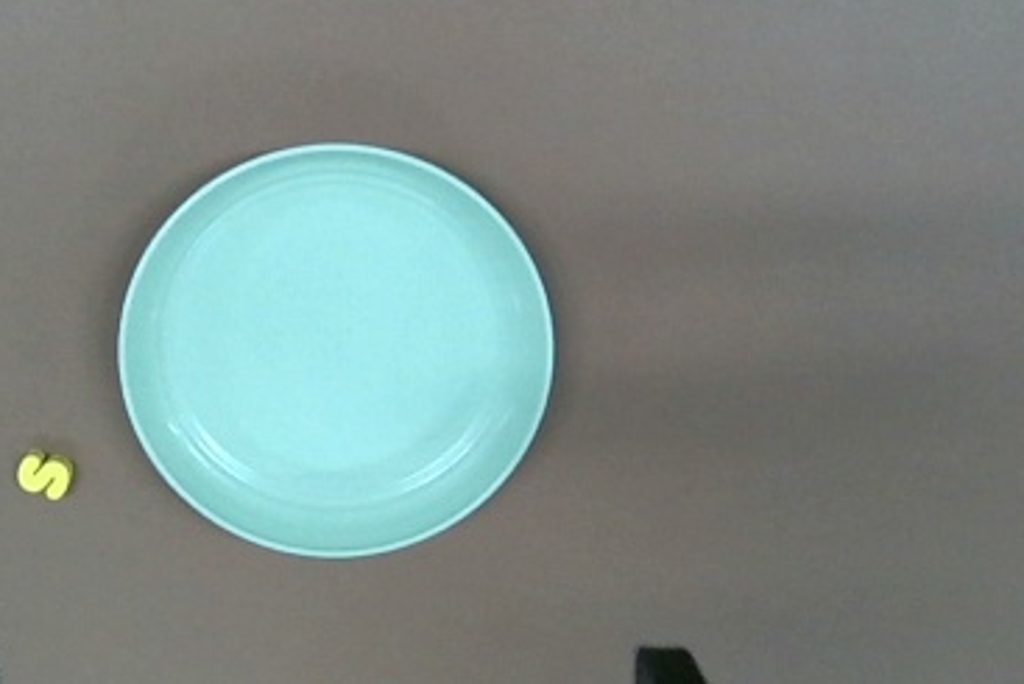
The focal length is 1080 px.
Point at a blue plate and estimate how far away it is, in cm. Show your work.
Pixel: (339, 322)
Endpoints: (121, 351), (551, 351)
Apparent size = 551 - 121 = 430 px
Actual size ~ 19.7 cm
Depth = focal length * actual size / apparent size = 1080 * 19.7 / 430 = 49.5 cm
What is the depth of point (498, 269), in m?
0.50
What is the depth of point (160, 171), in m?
0.49
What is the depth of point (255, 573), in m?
0.55
